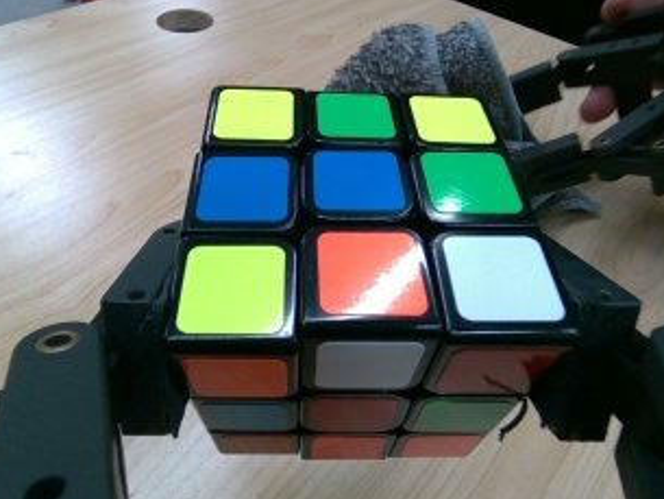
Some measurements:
In this image, the depth of the puzzle cube at x=358, y=253 is roughly 0.076 meters.
Between the point at x=225, y=64 and the point at x=22, y=210, the one closer to the camera is the point at x=22, y=210.
The point at x=464, y=430 and the puzzle cube at x=358, y=253 sit about 0.045 meters from each other.
